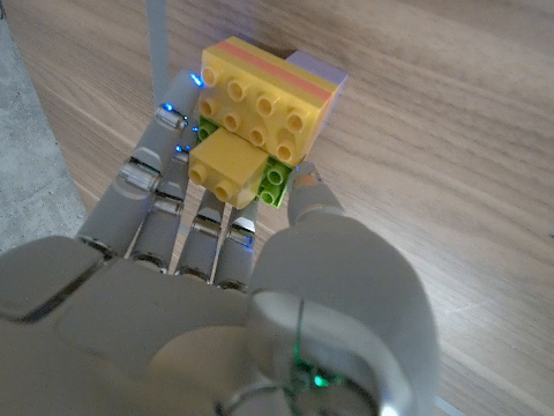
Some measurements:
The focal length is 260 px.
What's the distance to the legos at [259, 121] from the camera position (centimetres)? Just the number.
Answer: 12.2
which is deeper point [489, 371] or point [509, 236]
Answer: point [489, 371]
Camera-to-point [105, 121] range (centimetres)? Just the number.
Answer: 26.7
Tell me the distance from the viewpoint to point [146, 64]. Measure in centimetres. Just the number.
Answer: 20.0
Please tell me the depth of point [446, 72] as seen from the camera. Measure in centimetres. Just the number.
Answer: 13.4
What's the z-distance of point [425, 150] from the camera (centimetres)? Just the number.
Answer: 15.7
